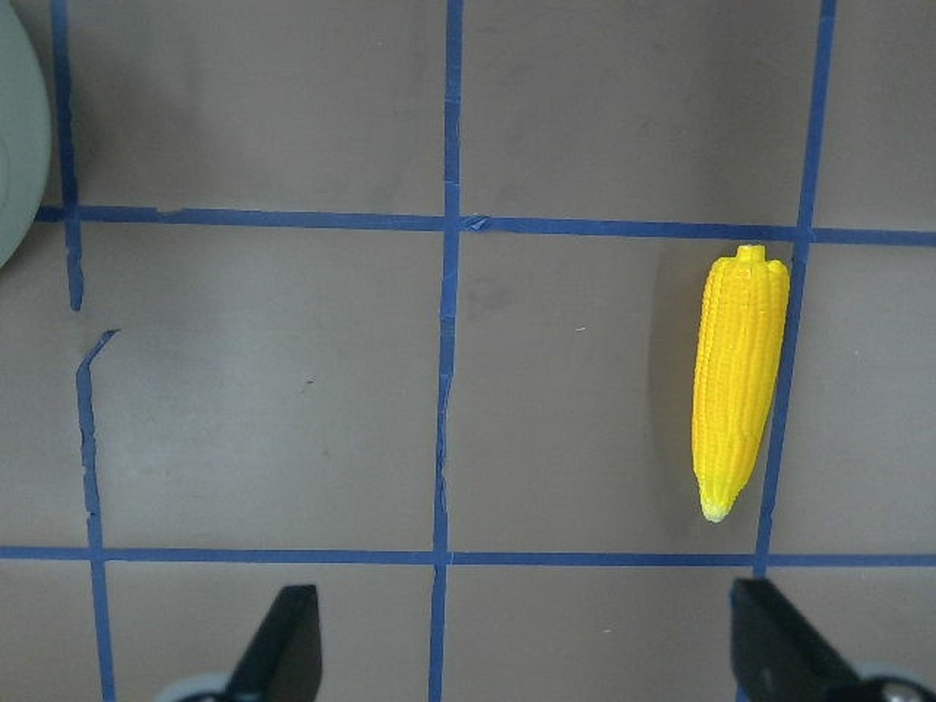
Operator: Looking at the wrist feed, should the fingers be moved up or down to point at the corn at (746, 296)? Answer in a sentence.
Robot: In the gripper's camera frame, the direction toward the corn at (746, 296) is up.
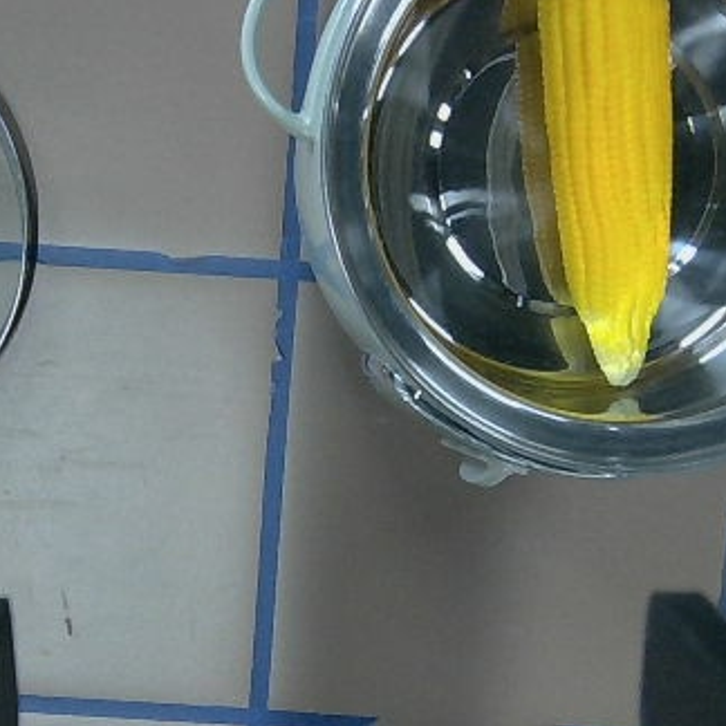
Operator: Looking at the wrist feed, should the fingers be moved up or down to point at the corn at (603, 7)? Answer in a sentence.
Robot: In the gripper's camera frame, the direction toward the corn at (603, 7) is up.
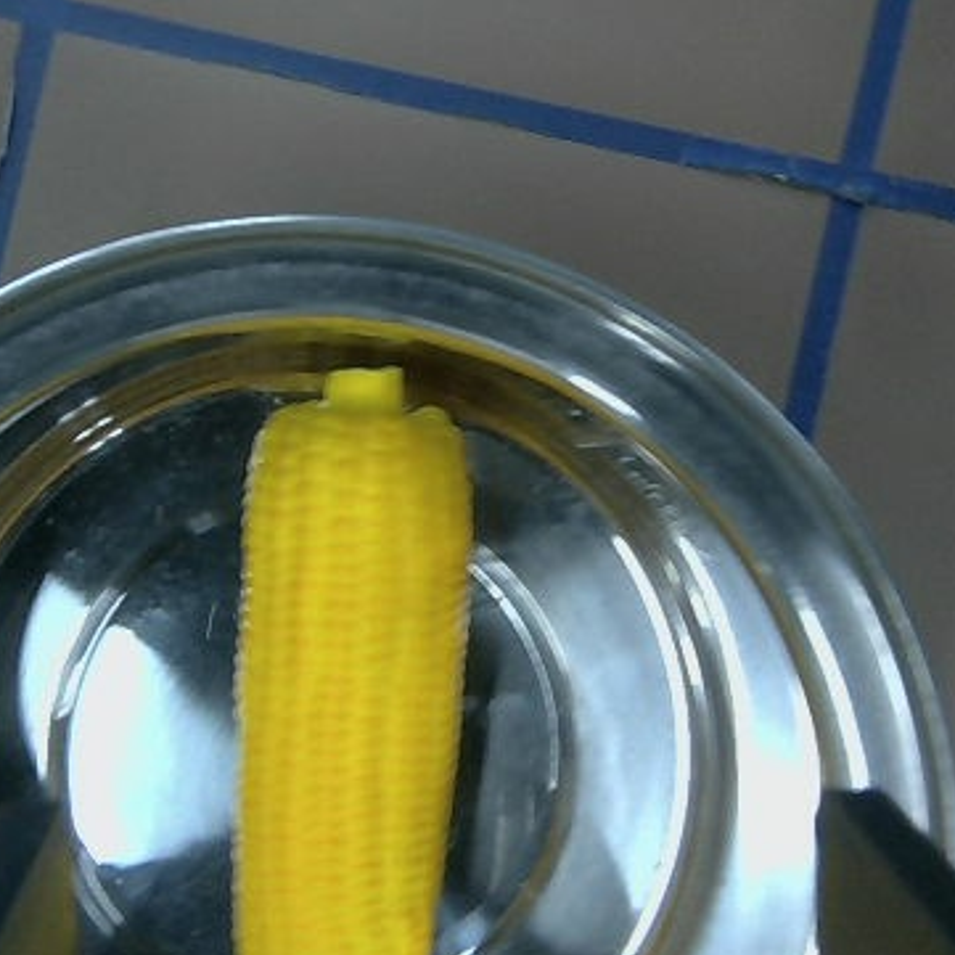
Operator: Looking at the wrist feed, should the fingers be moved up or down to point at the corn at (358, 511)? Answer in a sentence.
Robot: In the gripper's camera frame, the direction toward the corn at (358, 511) is up.
